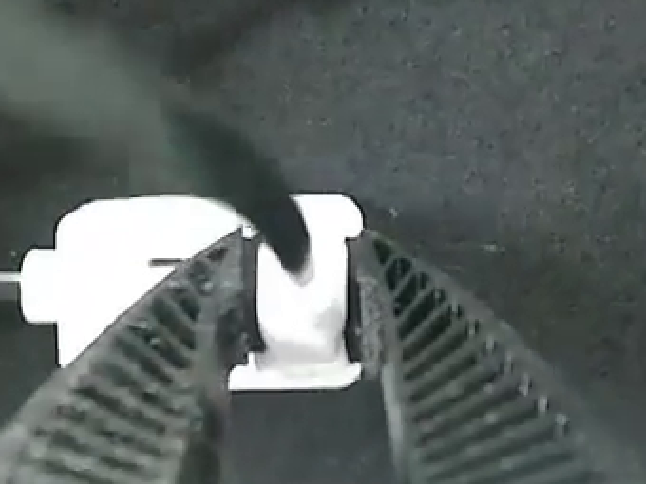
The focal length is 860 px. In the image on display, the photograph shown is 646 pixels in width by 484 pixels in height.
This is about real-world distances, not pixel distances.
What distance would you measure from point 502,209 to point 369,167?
0.024 meters

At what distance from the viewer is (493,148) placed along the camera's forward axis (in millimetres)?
148

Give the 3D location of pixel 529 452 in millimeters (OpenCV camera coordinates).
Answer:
(21, 21, 90)

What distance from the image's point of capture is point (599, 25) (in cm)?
14.4

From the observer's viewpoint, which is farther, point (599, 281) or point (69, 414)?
point (599, 281)

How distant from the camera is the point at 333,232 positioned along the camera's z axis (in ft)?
0.432

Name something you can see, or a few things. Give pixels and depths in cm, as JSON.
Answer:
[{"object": "small white plug", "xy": [299, 323], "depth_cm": 12.8}, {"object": "white block", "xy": [126, 255], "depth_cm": 13.9}]

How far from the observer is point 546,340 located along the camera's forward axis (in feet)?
0.501

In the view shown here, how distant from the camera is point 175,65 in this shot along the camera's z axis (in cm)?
14.9

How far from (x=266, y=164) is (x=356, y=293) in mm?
27

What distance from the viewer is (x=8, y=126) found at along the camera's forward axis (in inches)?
6.01

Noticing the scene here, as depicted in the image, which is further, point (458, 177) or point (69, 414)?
point (458, 177)

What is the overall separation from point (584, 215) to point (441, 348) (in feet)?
0.184

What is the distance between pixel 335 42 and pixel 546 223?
4.8 centimetres

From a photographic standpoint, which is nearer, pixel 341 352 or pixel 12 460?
pixel 12 460

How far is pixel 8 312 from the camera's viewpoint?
0.517ft

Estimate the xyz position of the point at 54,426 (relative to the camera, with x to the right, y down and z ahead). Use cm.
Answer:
(-2.8, 1.9, 9.4)

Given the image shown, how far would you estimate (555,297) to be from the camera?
0.151 meters
